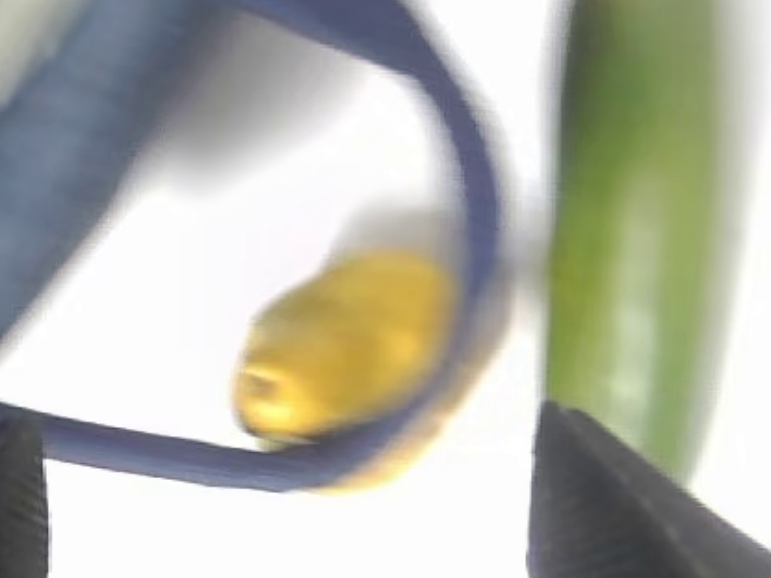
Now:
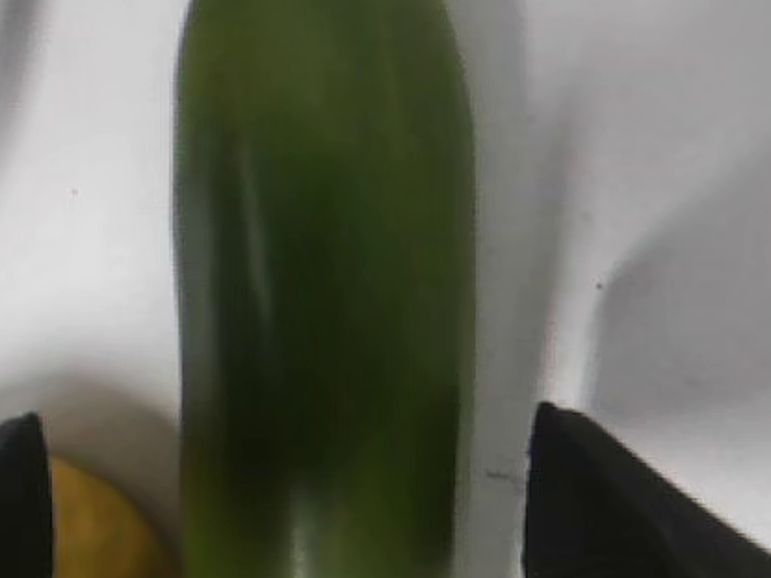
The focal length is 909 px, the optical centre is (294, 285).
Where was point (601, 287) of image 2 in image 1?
out of view
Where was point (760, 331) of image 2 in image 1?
out of view
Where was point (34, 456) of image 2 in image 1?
on the gripper
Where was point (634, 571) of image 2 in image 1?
on the gripper
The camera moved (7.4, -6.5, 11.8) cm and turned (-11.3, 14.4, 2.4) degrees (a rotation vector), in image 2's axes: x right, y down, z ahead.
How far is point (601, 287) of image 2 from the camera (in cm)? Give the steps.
Match in image 1: out of view, so can't triangulate
Depth ≈ 12.9 cm
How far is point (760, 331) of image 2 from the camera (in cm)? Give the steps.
Match in image 1: out of view, so can't triangulate
Depth ≈ 12.2 cm
